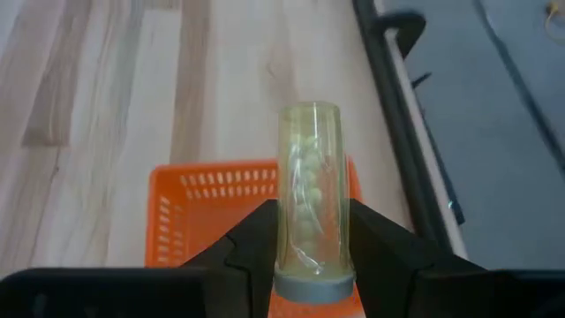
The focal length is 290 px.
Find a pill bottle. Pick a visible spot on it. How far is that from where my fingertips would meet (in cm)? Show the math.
Where the fingertips would meet: pixel (311, 209), depth ≈ 10.9 cm
Pill bottle: pixel (308, 191), depth ≈ 10.2 cm
Ahead = object depth - fingertip depth = 10.2 - 10.9 = -0.7 cm
Right of the fingertips ≈ -0.2 cm
Down from the fingertips ≈ -0.7 cm
Straight-line distance = √(ahead² + right² + down²) = √((-0.7)² + (-0.2)² + (-0.7)²) = 1.0 cm
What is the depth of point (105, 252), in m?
0.231
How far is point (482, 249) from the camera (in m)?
1.193
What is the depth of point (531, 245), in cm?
122.1
